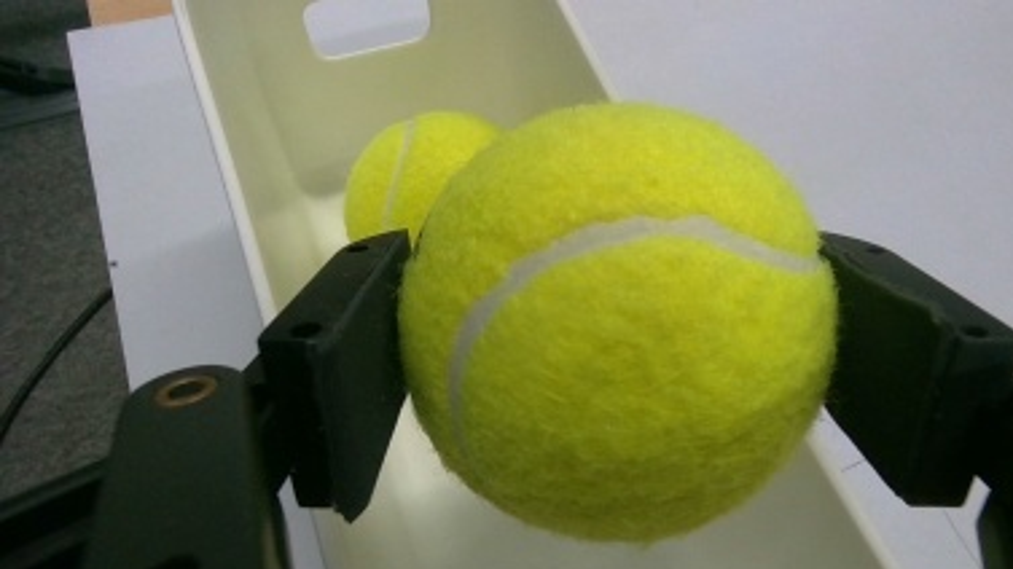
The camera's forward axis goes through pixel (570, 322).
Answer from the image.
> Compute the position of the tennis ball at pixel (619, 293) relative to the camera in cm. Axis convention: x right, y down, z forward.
(0.6, -0.4, 7.4)
